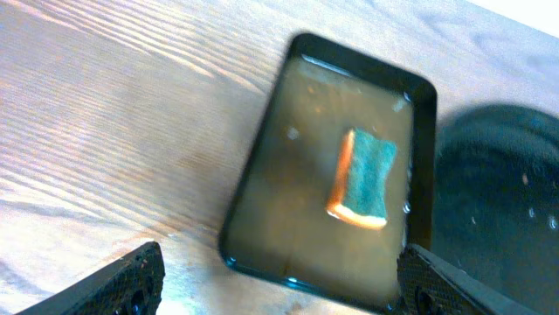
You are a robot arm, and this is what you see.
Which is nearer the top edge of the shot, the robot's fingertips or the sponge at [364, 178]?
the sponge at [364, 178]
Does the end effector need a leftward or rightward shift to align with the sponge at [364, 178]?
right
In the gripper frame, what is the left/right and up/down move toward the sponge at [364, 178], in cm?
8.2 right / 6.9 down
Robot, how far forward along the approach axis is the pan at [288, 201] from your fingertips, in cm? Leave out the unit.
16.4
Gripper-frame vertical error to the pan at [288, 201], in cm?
9.1 down
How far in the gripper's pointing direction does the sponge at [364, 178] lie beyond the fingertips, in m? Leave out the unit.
0.173
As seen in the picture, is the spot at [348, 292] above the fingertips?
no
